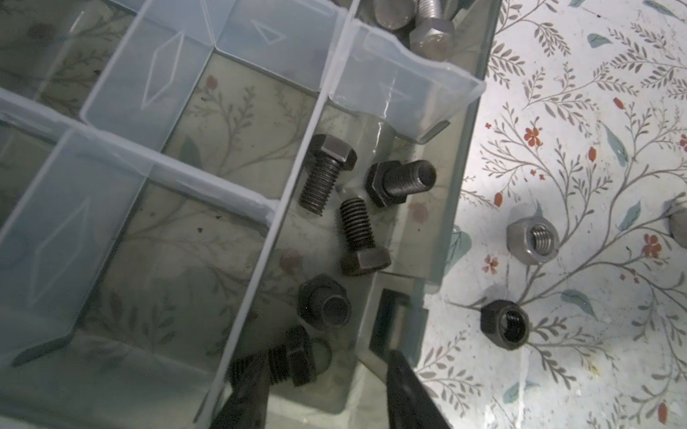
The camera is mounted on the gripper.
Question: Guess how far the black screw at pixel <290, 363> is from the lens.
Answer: approx. 0.116m

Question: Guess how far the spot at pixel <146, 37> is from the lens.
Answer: approx. 0.093m

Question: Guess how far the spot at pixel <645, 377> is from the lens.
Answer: approx. 0.189m

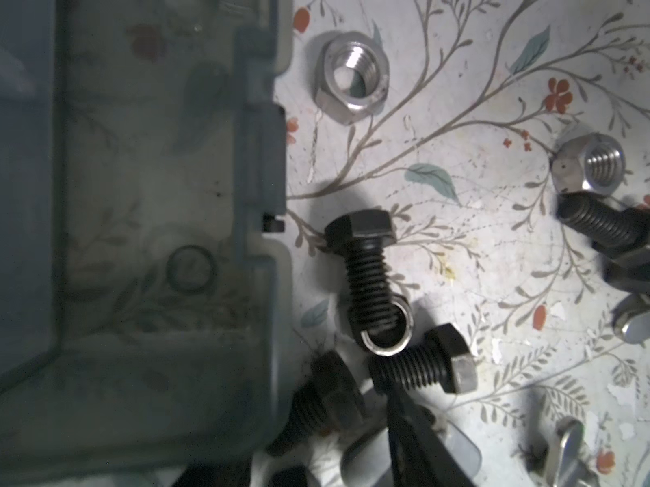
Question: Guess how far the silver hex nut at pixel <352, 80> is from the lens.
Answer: approx. 0.104m

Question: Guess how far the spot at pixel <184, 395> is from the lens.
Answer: approx. 0.093m

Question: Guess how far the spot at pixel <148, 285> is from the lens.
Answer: approx. 0.090m

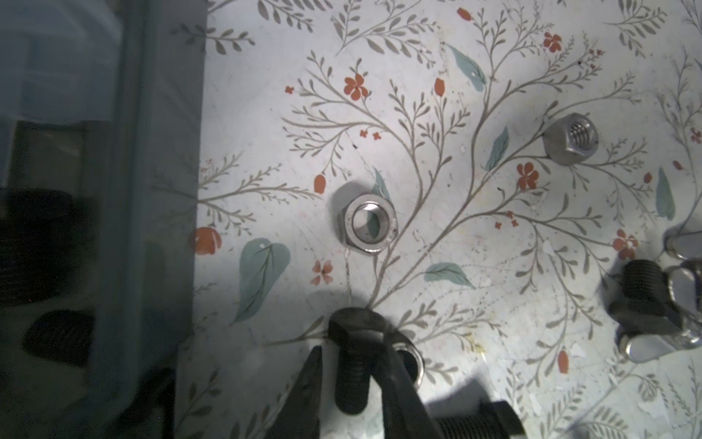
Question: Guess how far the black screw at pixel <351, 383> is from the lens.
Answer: approx. 0.096m

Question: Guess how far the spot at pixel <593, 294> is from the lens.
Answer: approx. 0.139m

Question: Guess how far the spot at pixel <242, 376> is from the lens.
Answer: approx. 0.098m

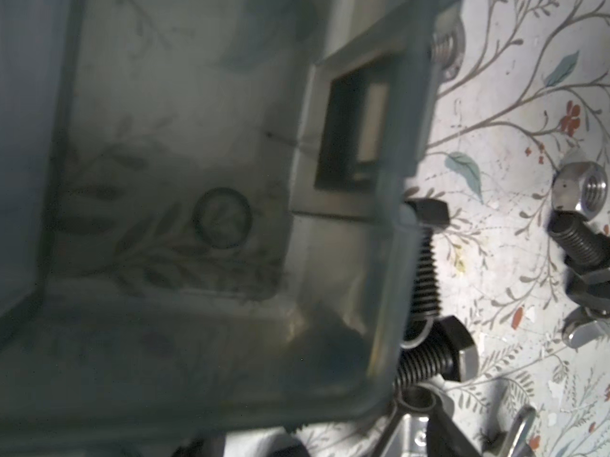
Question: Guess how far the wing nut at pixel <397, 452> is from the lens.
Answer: approx. 0.108m

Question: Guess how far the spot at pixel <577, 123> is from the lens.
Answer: approx. 0.152m

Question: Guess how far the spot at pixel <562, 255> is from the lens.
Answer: approx. 0.159m

